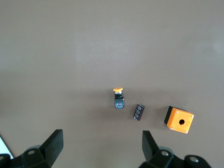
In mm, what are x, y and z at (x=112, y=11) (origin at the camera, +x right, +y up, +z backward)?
(0, 279, -517)

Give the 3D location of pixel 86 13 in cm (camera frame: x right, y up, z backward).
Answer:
(-10.3, 27.3, -51.9)

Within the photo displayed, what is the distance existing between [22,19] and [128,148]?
2.232ft

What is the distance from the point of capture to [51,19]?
1.717 feet

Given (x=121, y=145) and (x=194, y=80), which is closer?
(x=194, y=80)

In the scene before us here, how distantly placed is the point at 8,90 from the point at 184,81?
2.381 feet

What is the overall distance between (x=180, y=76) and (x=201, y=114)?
186 mm

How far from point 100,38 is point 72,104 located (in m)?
0.295

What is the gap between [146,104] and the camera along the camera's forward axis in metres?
0.561

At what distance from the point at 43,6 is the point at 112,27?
275 millimetres

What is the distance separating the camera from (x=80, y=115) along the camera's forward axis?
0.571 m

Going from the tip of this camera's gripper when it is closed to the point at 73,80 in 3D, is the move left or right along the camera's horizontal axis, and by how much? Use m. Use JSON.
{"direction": "left", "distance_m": 0.150}

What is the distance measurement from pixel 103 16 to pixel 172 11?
26.4 centimetres

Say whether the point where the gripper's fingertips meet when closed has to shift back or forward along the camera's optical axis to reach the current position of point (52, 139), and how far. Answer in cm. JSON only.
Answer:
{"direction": "back", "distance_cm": 3.8}

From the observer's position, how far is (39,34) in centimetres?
53.1

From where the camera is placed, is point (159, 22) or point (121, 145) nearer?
point (159, 22)

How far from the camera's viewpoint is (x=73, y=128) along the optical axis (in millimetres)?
578

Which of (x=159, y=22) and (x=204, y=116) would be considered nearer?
(x=159, y=22)

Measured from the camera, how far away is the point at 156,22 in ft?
1.708

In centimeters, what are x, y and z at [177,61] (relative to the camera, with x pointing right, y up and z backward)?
(25.8, 9.2, -53.7)

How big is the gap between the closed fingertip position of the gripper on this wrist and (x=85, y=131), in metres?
0.453

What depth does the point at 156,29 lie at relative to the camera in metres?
0.523

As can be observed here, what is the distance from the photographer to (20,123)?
0.578m

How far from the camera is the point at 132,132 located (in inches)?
22.72

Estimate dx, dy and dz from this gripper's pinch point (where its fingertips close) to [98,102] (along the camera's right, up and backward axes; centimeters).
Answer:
(-5.0, -1.6, -39.9)
